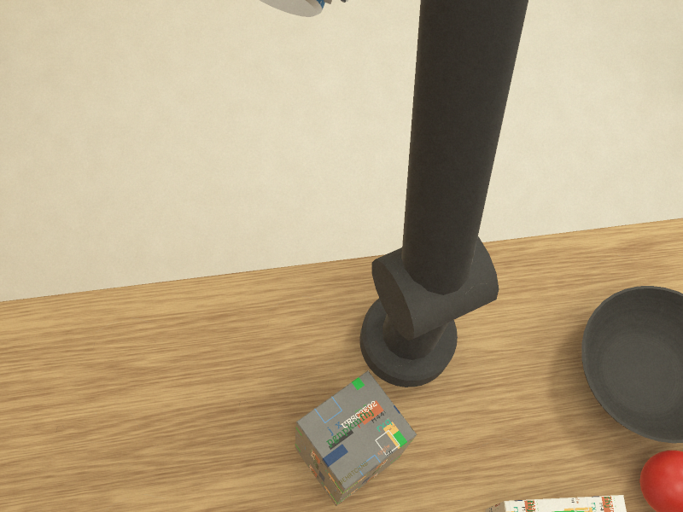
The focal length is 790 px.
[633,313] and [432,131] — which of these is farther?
[633,313]

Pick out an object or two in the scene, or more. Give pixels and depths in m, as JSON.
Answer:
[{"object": "bowl", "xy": [639, 360], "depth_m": 0.853}, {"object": "box", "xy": [352, 437], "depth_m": 0.675}]

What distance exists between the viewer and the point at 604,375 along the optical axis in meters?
0.842

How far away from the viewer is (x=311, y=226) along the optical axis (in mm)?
1924

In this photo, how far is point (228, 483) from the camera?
30.73 inches

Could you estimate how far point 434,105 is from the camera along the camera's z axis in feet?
1.548

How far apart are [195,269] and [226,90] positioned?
0.507 m

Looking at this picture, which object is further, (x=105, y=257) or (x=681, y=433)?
(x=105, y=257)

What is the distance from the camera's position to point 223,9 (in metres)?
2.168

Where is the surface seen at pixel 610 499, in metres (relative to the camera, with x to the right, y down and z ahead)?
(0.244, 0.221, 0.721)

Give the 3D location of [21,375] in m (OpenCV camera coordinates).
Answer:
(-0.326, 0.122, 0.810)

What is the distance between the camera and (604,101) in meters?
2.123

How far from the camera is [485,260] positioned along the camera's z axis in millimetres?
656

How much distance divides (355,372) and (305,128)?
4.221 feet

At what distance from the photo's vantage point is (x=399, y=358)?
805 millimetres

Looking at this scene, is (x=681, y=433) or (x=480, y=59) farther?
(x=681, y=433)

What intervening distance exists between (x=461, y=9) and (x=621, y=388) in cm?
56.0

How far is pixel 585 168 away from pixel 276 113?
807 mm
